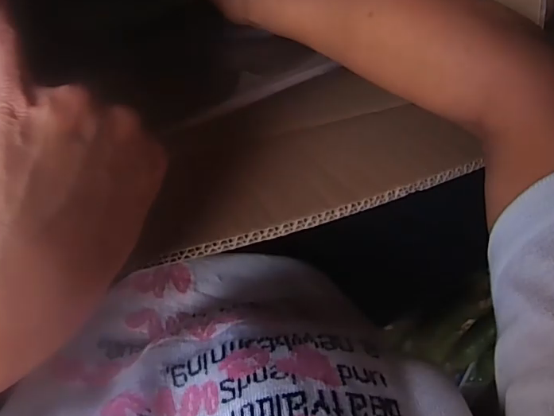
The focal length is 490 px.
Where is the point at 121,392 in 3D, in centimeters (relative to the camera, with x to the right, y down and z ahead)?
(-7.0, 9.2, 21.9)

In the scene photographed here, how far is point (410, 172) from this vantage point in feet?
0.885

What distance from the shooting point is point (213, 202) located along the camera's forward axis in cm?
23.7

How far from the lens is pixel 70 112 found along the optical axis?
6.09 inches

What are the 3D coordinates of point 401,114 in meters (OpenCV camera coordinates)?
(0.095, -0.065, 0.354)

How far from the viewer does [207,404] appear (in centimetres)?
21.4

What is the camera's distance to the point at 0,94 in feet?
0.495

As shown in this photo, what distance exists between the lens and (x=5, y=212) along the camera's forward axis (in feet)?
0.420

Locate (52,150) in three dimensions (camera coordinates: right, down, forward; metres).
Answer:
(-0.072, -0.018, 0.145)

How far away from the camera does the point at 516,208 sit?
182mm

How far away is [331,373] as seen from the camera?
212 millimetres

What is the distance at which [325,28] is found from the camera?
27.3 centimetres
